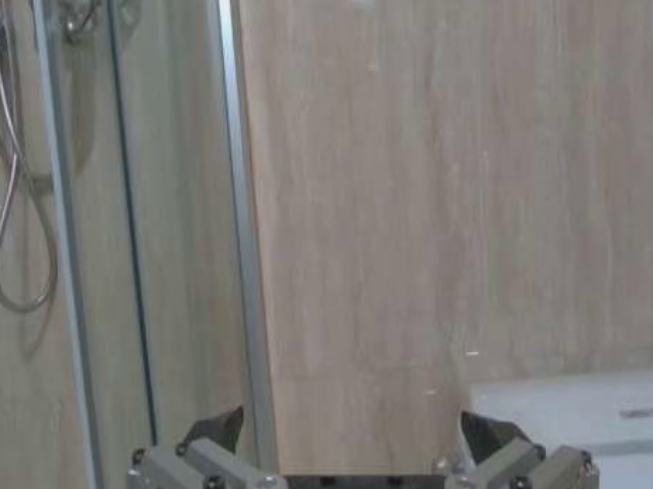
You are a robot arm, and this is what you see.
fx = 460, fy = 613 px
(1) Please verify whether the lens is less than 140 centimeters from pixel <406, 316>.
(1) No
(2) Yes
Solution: (2) Yes
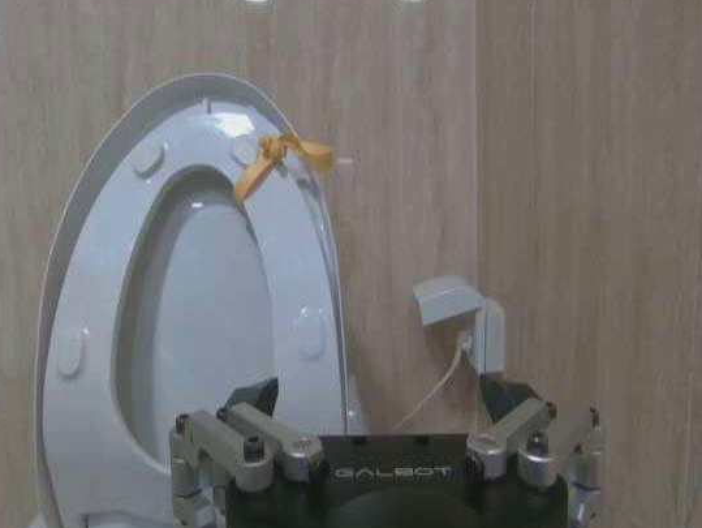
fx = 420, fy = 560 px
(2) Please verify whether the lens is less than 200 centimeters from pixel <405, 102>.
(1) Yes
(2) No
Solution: (1) Yes
